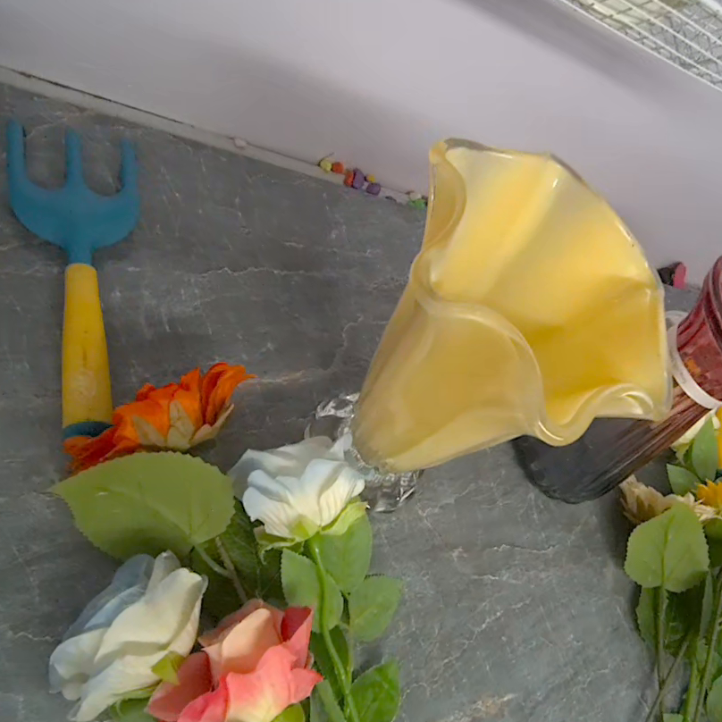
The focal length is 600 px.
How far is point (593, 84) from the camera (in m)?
0.521
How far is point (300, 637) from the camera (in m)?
0.318
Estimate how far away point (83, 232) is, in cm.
37.7
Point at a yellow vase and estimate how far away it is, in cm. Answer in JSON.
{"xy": [477, 359], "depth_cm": 24.8}
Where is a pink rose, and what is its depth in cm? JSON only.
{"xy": [245, 675], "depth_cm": 29.5}
